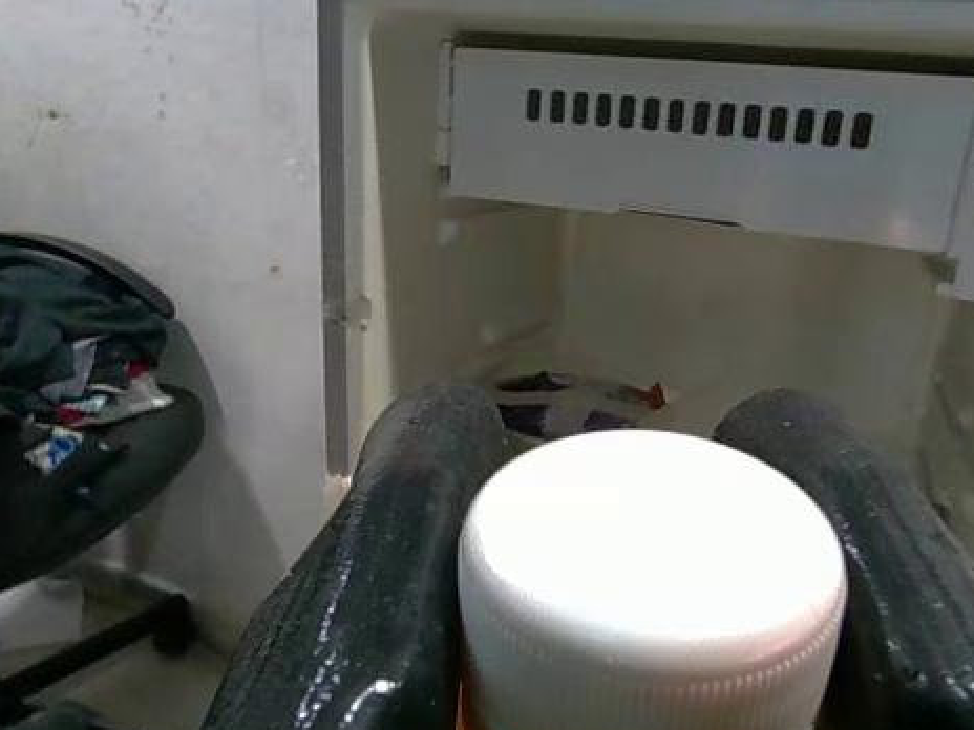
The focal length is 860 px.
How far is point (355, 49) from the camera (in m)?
0.481
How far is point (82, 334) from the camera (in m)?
0.986
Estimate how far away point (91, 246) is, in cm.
107.5
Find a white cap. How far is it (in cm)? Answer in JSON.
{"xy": [651, 580], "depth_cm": 5.9}
